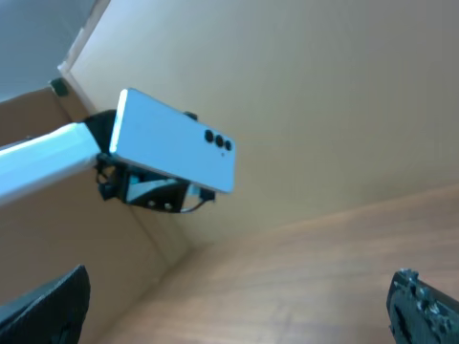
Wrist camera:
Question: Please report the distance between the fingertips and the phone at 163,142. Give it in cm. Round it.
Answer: 23

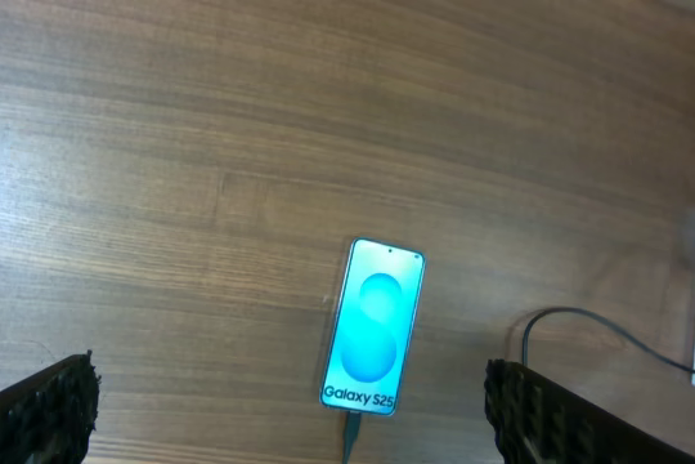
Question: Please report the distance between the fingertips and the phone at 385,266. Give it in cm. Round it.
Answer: 28

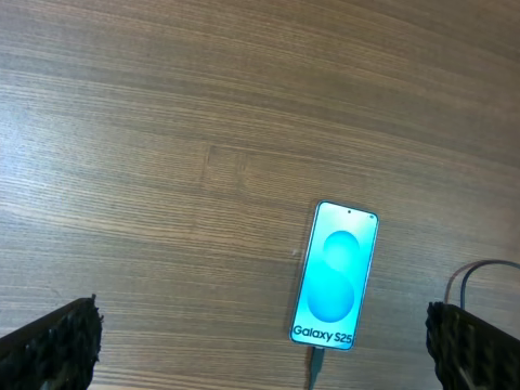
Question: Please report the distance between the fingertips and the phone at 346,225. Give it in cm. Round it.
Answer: 28

